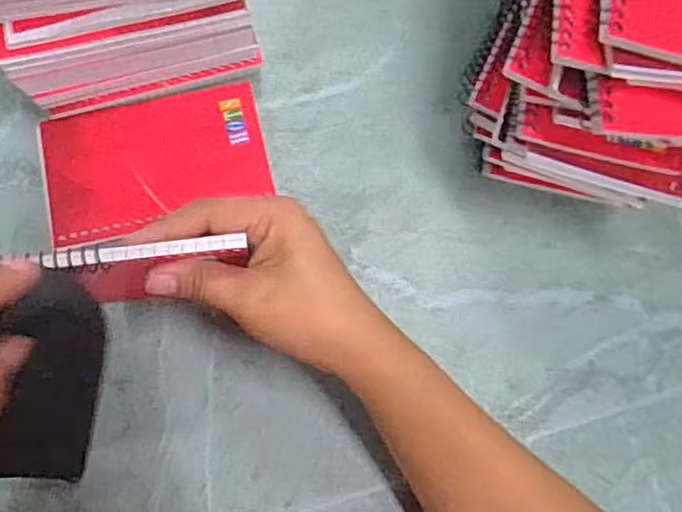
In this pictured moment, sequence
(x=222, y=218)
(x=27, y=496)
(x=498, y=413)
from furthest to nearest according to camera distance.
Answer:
1. (x=498, y=413)
2. (x=27, y=496)
3. (x=222, y=218)

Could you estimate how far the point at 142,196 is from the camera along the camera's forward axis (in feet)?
1.183

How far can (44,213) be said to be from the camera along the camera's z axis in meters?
0.351

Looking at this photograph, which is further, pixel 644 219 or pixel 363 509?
pixel 644 219

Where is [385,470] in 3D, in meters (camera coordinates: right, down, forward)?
(0.021, 0.111, 0.353)

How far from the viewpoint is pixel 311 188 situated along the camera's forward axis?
0.378 meters

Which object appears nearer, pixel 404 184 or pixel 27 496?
pixel 27 496

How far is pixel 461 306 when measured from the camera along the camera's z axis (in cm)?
37.5

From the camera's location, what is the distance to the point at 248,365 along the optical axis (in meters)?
0.354

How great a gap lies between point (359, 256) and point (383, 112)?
0.092 metres

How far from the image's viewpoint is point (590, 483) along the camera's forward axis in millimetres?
370

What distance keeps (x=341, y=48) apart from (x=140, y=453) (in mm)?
269

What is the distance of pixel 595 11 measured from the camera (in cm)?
27.6

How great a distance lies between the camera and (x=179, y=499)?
337 millimetres

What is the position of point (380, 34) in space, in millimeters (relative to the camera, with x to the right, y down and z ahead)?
(25, -145, 407)

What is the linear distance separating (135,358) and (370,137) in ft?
0.619

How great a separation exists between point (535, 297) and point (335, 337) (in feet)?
0.479

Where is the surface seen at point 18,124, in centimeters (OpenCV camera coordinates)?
(-19.8, -8.0, 36.2)

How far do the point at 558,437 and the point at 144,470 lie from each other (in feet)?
0.724

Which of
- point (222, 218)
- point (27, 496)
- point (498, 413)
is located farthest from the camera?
point (498, 413)

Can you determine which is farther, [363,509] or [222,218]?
[363,509]

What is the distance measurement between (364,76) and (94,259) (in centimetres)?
21.1

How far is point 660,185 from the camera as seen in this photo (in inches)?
13.23
